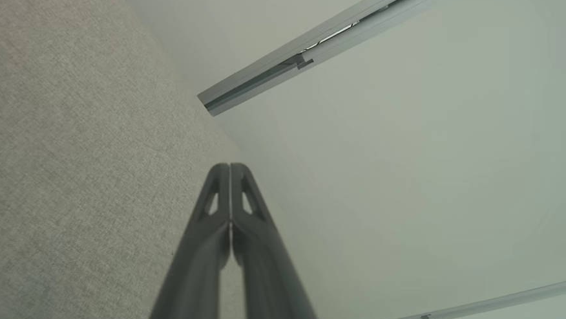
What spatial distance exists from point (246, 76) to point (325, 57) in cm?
17.2

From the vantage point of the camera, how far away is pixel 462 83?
725 mm

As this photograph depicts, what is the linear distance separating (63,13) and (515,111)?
2.856ft

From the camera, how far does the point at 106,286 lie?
0.535 feet

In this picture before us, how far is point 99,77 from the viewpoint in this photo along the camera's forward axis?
0.733ft

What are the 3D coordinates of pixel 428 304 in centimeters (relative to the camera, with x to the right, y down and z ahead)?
(49.4, 49.7, 116.8)

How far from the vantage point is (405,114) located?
0.765m

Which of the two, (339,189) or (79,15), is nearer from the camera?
(79,15)

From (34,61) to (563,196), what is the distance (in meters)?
1.141

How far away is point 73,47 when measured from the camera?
21.0cm

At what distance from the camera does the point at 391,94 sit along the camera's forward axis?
0.736 meters

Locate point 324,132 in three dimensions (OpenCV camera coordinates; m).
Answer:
(0.097, -0.065, 0.785)

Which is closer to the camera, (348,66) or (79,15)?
(79,15)

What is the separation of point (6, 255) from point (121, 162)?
9.7cm

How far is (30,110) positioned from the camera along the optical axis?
158 millimetres

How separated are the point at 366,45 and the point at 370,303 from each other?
35.37 inches

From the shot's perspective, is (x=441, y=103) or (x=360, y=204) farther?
(x=360, y=204)

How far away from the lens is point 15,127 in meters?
0.146

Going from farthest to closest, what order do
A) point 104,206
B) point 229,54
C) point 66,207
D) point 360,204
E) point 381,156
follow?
point 360,204 → point 381,156 → point 229,54 → point 104,206 → point 66,207

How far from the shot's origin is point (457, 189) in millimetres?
889

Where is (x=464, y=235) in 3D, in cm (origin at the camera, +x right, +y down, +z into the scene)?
(51.0, 21.5, 98.0)

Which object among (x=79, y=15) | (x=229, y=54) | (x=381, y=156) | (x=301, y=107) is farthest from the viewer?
(x=381, y=156)

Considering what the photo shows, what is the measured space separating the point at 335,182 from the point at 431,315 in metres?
0.697
